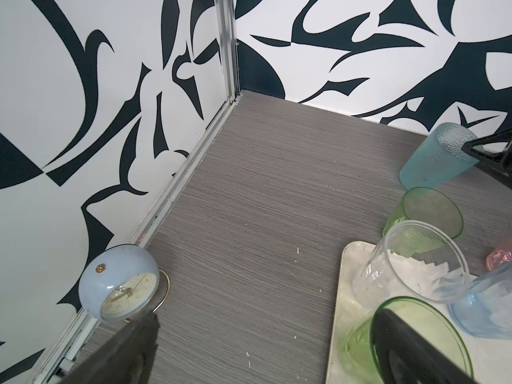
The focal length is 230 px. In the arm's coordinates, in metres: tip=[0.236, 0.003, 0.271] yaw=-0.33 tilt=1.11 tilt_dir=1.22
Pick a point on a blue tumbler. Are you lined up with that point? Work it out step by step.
Blue tumbler: at (439, 161)
Where the gripper would land if it went straight down: (254, 358)
Offset right in the image ~ 0.305 m
Offset up in the image ~ 0.252 m
Image right, in the arm's axes = (cos(yaw), sin(yaw)) = (cos(-0.33), sin(-0.33)) = (0.946, -0.324)
Image up, in the arm's axes = (-sin(yaw), cos(yaw)) = (0.324, 0.946)
Move = offset right * image right + offset up * image up = 0.305 * (0.946, -0.324) + 0.252 * (0.324, 0.946) = (0.370, 0.140) m
Target = tip + move = (0.236, 0.003) + (0.370, 0.140) = (0.606, 0.143) m
Distance to move = sqrt(0.370**2 + 0.140**2) = 0.396 m
Lined up (within 0.02 m)? 0.396 >= 0.02, so no
